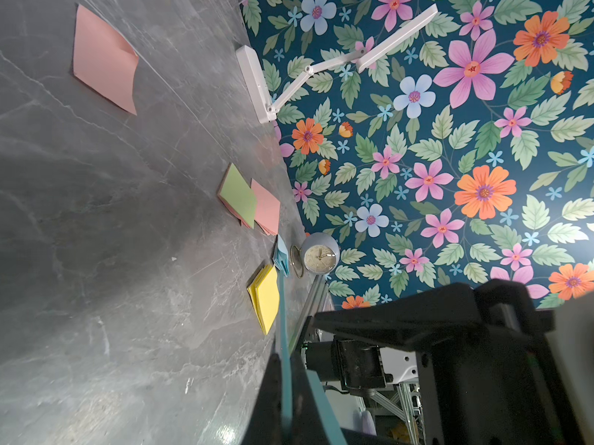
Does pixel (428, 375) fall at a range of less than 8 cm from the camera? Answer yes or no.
no
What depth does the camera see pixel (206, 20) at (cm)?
around 42.8 cm
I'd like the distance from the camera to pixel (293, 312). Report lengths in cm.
around 49.5 cm
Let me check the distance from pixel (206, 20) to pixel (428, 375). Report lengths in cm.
around 55.0 cm
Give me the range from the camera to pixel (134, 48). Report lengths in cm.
around 26.1 cm
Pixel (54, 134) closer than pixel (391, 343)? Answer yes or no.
no
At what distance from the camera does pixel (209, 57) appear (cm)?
around 41.0 cm
